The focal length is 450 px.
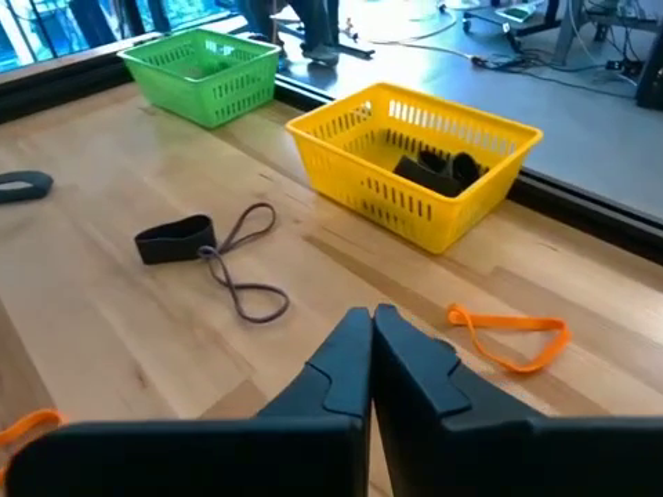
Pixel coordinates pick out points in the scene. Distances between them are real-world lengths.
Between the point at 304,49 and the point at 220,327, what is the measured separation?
3.032m

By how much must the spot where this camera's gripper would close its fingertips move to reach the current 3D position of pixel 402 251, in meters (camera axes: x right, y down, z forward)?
(0.038, -0.016, 0.200)

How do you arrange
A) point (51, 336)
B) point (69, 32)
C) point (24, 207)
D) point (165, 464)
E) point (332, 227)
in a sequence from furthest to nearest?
point (69, 32) → point (24, 207) → point (332, 227) → point (51, 336) → point (165, 464)

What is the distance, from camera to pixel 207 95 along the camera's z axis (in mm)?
432

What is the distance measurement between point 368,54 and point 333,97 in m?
2.753

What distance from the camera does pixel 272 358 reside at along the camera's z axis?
250 millimetres

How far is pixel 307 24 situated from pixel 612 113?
6.145ft

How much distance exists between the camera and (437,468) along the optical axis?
0.059 meters

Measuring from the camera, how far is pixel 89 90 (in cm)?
55.5

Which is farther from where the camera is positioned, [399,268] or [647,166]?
[647,166]

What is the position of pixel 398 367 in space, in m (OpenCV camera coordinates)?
(0.011, 0.020, 0.076)

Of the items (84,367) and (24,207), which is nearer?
(84,367)

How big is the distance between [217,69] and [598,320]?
49.3 cm

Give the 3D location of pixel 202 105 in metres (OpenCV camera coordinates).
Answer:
(-0.127, -0.140, 0.439)

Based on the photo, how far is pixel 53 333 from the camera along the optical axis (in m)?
0.270

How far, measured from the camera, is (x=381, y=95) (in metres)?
0.387

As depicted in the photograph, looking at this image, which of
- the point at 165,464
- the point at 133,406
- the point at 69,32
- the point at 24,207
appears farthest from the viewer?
the point at 69,32

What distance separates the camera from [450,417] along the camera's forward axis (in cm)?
5.8

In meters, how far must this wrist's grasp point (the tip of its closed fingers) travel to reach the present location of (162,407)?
0.167

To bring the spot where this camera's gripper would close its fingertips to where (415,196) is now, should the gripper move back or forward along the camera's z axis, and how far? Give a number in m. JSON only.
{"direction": "forward", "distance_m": 0.166}

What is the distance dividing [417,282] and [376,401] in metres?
0.205

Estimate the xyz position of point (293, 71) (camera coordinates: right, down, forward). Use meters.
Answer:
(-0.242, -1.132, 2.860)

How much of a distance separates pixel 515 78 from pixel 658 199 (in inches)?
49.44

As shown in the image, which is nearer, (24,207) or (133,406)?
(133,406)

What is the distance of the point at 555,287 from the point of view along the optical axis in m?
0.278

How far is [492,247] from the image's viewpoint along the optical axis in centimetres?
30.8

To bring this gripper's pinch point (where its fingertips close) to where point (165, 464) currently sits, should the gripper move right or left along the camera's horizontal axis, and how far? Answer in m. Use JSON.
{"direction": "left", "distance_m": 0.024}
